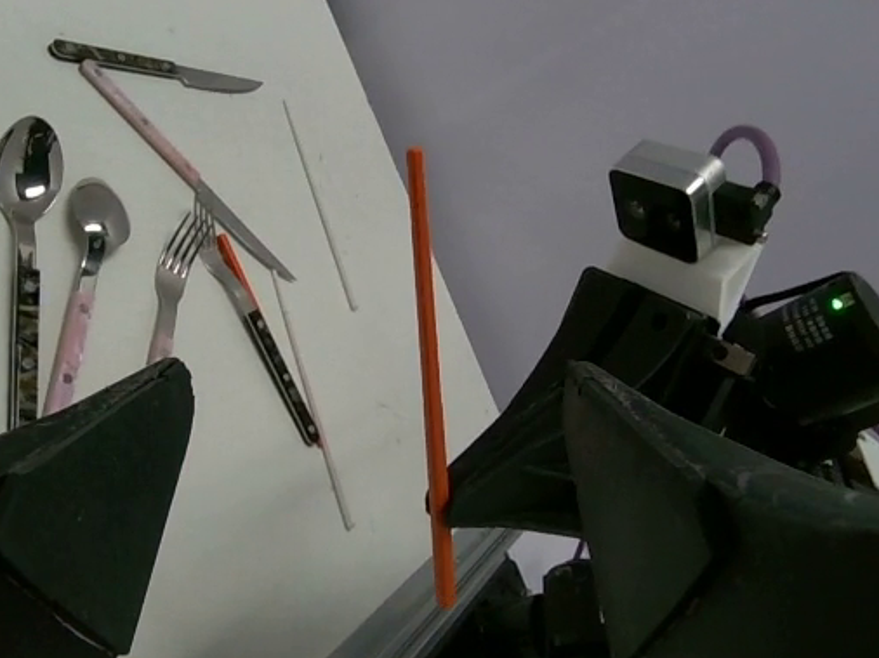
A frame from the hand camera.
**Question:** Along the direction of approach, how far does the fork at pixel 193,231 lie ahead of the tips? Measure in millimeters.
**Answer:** About 289 millimeters

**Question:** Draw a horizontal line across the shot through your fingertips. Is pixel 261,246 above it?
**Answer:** Yes

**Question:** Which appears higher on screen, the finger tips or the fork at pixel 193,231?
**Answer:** The fork at pixel 193,231

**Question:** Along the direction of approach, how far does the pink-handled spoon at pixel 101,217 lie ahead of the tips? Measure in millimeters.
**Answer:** About 241 millimeters

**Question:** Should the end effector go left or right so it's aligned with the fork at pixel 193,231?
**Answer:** Left

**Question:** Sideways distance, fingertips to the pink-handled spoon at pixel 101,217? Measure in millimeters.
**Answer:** Left: 192 millimeters

